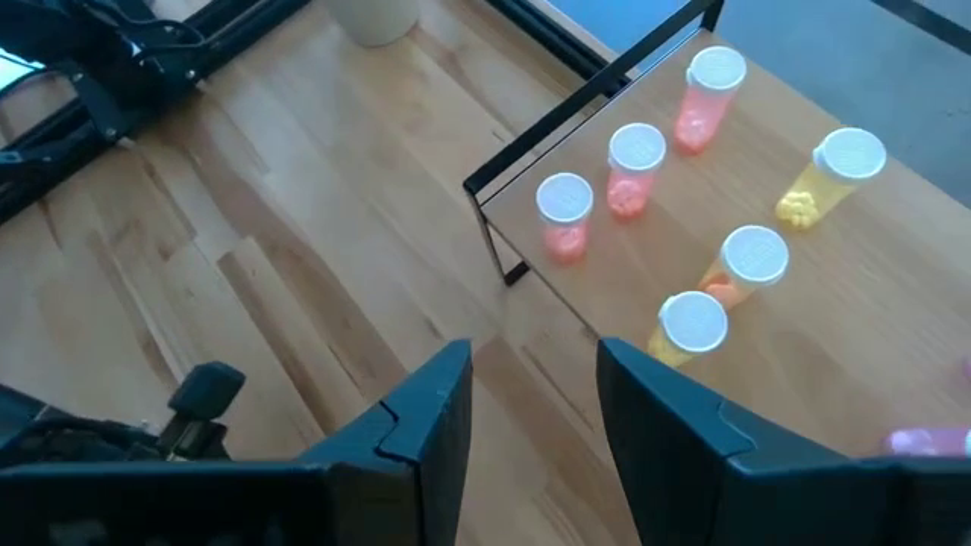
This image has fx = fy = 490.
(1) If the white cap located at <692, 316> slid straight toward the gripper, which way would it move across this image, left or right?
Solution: left
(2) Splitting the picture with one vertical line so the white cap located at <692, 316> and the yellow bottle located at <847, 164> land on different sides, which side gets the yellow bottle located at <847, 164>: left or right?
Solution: right
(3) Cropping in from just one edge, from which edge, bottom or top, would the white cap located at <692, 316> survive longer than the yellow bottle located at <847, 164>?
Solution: top
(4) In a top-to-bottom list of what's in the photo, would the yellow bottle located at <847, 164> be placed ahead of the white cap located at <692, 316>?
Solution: yes
